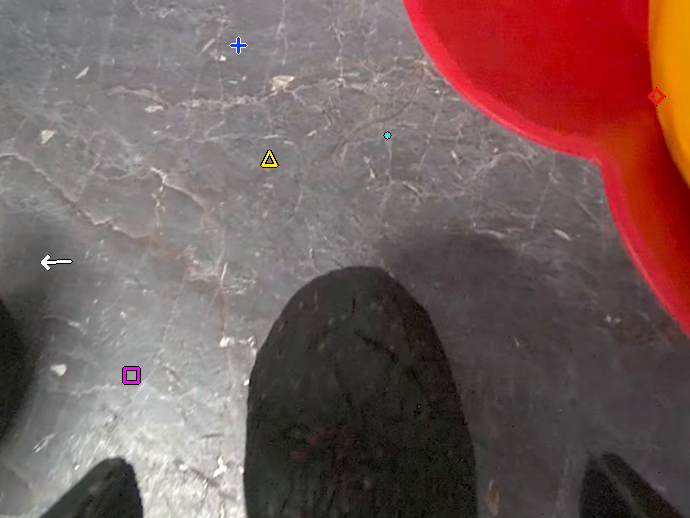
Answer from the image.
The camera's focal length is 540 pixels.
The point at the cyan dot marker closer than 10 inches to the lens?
Yes
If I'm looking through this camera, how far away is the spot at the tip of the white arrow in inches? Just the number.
7.4
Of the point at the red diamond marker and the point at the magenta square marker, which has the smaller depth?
point at the red diamond marker
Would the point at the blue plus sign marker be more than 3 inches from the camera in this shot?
Yes
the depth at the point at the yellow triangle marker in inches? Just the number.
6.8
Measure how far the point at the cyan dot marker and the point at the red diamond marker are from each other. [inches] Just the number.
2.9
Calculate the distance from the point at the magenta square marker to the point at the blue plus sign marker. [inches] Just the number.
4.2
